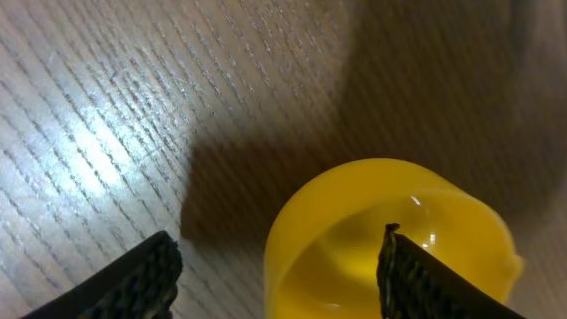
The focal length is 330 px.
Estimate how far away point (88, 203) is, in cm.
9.7
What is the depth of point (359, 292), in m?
0.110
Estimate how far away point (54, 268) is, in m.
0.100
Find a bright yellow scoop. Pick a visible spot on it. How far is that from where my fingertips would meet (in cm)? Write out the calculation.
Where the fingertips would meet: at (277, 254), depth ~ 9.5 cm
Bright yellow scoop: at (372, 193), depth ~ 8.7 cm
Forward = object depth - fingertip depth = 8.7 - 9.5 = -0.8 cm
Right of the fingertips ~ 2.6 cm
Down from the fingertips ~ -1.9 cm
Distance = sqrt(forward**2 + right**2 + down**2) = sqrt((-0.8)**2 + 2.6**2 + (-1.9)**2) = 3.3 cm
